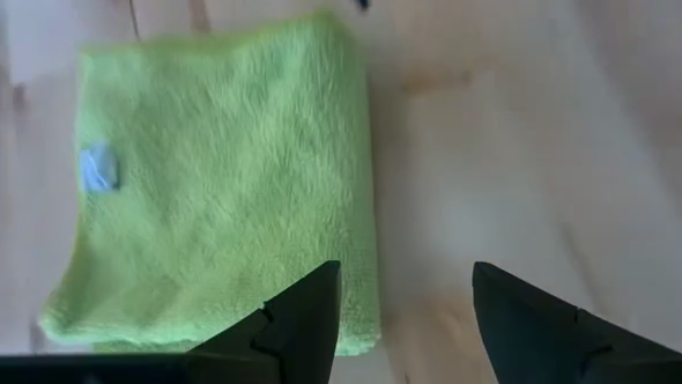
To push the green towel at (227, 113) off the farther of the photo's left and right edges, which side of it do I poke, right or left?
left
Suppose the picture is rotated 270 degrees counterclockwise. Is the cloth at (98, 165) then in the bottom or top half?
top
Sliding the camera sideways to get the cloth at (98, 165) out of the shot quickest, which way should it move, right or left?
right
